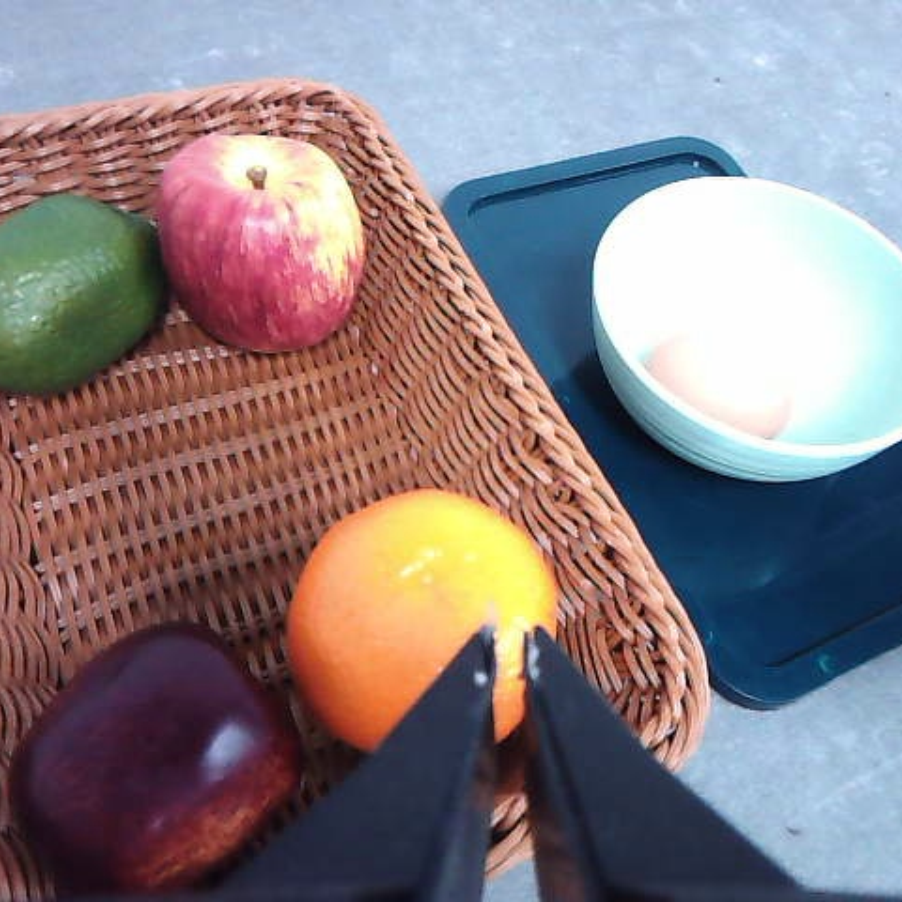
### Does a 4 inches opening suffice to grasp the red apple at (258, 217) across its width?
Yep

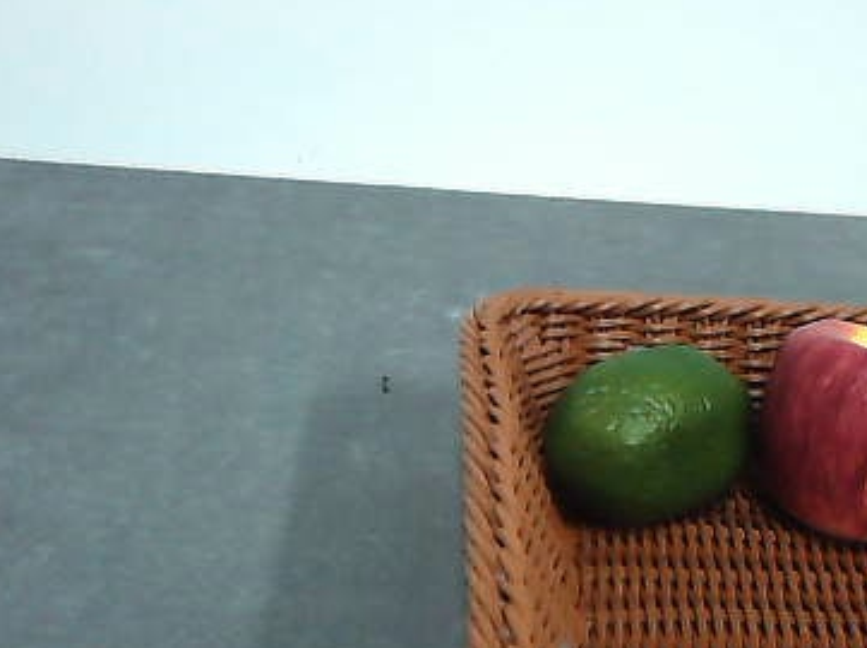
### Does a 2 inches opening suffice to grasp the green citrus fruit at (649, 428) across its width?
Nope

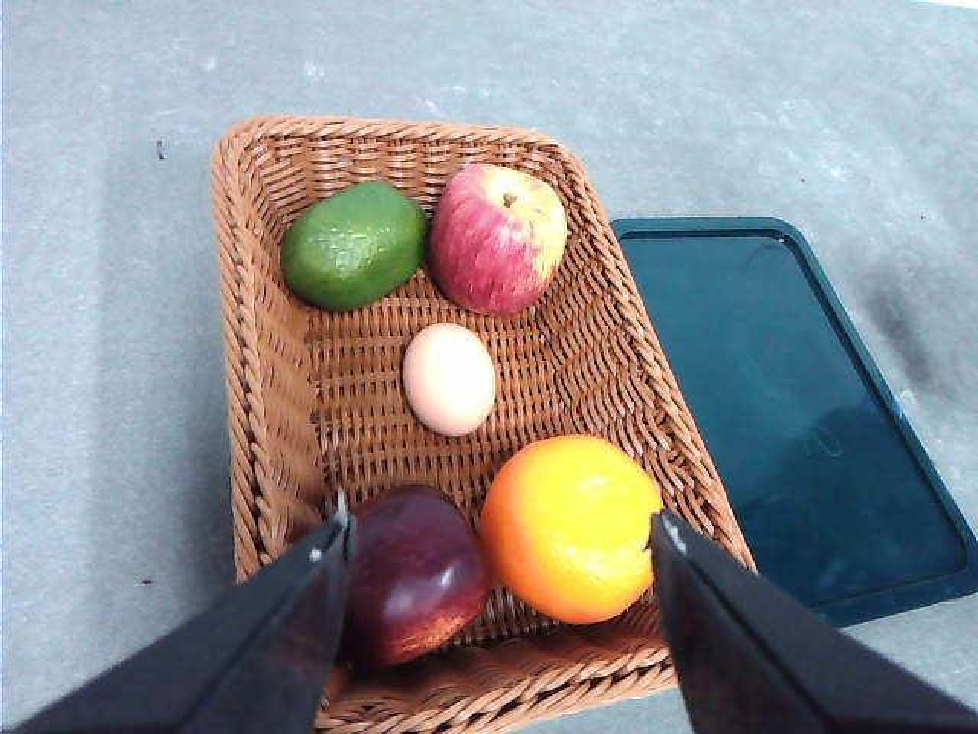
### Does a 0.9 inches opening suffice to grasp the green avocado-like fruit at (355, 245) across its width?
Nope

